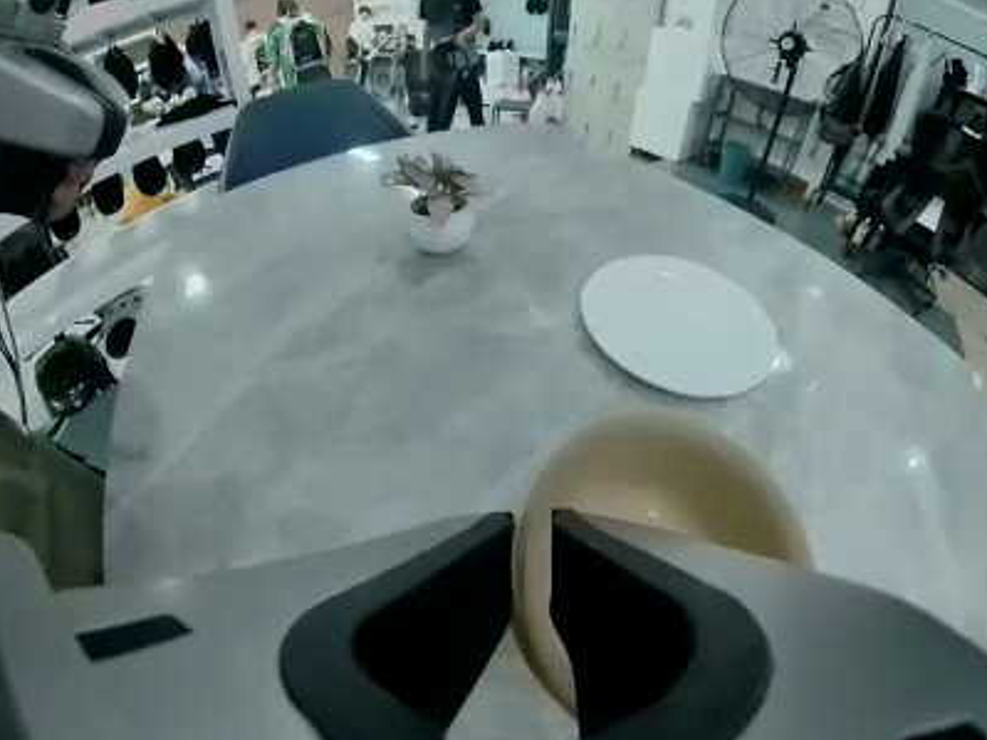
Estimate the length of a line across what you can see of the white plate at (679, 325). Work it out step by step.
True span ≈ 15.2 cm
Edges: (593, 274), (764, 377)
Span in pixels = √((764 - 593)² + (377 - 274)²) = 200 px
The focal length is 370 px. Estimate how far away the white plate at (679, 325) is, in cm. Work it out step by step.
Depth = focal length · true span / span in pixels = 370 · 15.2 / 200 = 28.1 cm
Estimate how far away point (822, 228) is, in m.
2.124
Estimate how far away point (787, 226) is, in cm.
209.4
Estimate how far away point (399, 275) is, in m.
0.314
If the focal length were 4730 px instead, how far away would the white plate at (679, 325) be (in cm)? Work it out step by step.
Depth = focal length · true span / span in pixels = 4730 · 15.2 / 200 = 359.5 cm
